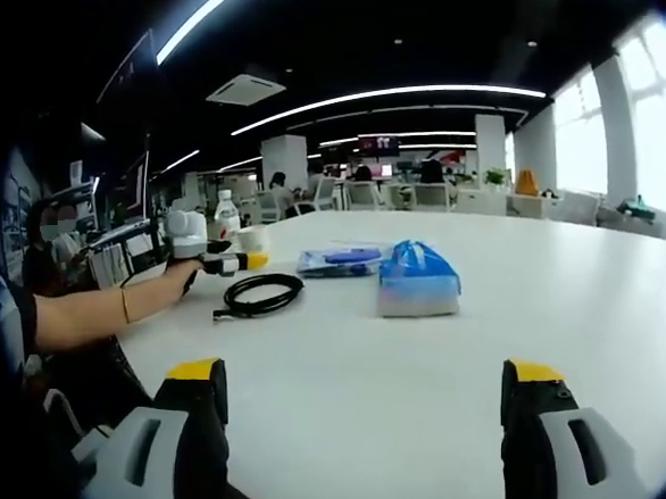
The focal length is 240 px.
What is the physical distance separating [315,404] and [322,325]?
4.86 inches

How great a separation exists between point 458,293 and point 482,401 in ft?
0.501

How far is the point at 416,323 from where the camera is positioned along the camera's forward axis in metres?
0.270

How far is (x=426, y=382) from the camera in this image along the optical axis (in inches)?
6.95

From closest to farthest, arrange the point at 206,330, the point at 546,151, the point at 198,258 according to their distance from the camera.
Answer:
the point at 206,330
the point at 198,258
the point at 546,151

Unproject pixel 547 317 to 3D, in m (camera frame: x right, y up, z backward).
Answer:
(0.281, -0.090, -0.214)

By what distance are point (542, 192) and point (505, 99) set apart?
2624 millimetres

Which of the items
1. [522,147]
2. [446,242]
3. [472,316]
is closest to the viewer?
[472,316]

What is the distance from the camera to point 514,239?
0.577m

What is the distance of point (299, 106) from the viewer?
13.889 feet

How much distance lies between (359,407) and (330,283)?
0.862 feet

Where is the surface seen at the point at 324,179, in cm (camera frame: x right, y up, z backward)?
(-12.9, 98.6, -327.0)

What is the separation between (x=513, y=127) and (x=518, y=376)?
6658 millimetres

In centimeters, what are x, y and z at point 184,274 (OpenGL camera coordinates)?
(-25.3, -4.0, -35.0)

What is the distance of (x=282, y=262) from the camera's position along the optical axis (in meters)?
0.557

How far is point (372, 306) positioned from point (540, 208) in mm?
3488

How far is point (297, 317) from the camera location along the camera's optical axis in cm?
31.3

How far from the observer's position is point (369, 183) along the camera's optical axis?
116.18 inches

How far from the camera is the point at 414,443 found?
120 millimetres

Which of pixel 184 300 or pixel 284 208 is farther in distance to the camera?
pixel 284 208

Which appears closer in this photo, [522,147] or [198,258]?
[198,258]

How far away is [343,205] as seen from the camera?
10.627 ft

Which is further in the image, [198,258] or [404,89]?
[404,89]
